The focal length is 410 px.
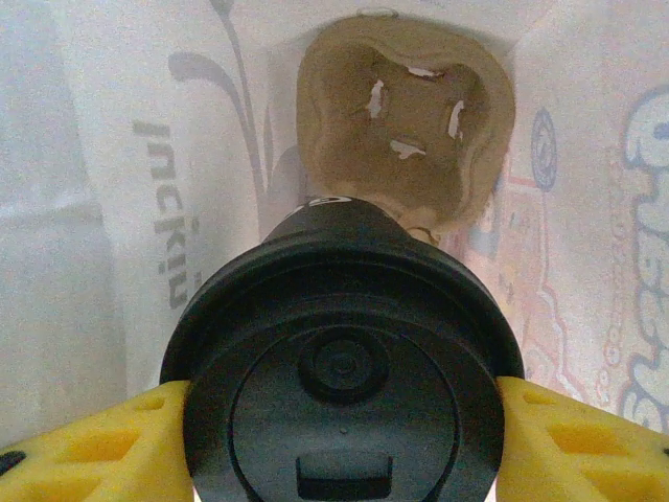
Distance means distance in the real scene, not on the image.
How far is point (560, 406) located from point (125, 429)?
8.0 cm

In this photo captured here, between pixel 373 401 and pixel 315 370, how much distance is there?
0.013 meters

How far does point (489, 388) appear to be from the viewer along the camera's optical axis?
0.081m

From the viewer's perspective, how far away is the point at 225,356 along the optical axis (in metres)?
0.077

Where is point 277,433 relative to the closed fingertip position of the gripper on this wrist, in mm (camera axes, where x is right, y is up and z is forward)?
(-13, -2, -10)

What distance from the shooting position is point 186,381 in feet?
0.304

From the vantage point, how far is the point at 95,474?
59 millimetres

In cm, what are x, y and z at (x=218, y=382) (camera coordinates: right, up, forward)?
(-2.3, -2.5, 7.9)

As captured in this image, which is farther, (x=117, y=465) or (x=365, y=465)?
(x=365, y=465)

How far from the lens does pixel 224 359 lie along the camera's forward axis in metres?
0.077

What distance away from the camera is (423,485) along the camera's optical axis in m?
0.087

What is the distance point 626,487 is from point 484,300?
40mm

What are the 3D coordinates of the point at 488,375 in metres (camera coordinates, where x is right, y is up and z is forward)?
(0.030, -0.025, 0.080)

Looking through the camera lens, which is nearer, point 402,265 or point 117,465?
point 117,465

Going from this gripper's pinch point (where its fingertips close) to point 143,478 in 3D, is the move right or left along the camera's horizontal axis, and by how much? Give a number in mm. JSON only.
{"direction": "left", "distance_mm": 33}

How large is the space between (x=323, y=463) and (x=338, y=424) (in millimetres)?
11

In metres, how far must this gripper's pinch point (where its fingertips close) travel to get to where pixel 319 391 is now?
0.012

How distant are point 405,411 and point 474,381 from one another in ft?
0.050

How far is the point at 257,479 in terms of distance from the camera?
86 millimetres

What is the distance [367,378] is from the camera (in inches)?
3.29

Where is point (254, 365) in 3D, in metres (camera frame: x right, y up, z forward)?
(-0.016, -0.022, 0.079)

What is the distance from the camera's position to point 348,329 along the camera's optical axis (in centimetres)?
7.9

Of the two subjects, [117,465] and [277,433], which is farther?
[277,433]
